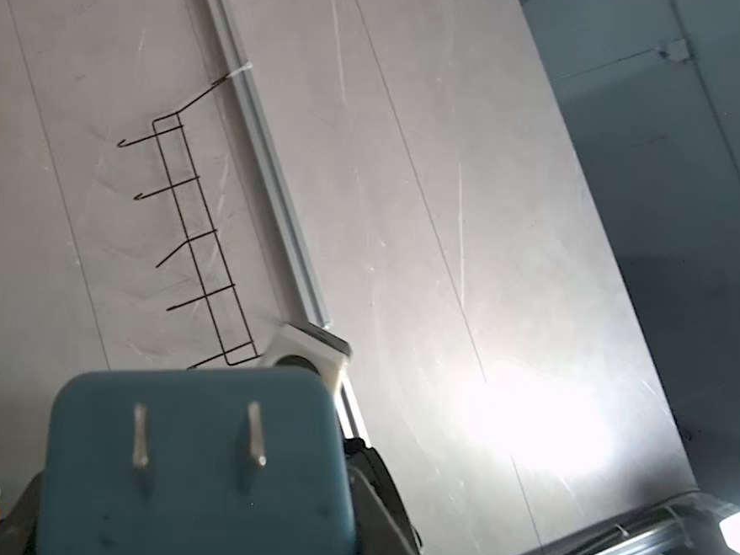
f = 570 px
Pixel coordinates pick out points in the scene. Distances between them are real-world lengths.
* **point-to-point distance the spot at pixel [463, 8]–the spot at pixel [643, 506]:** 70.4 centimeters.
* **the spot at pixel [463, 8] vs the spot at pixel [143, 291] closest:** The spot at pixel [143, 291].
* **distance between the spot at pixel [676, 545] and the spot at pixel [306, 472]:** 101.8 centimeters.
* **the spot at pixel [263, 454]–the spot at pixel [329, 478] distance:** 0.9 centimeters.
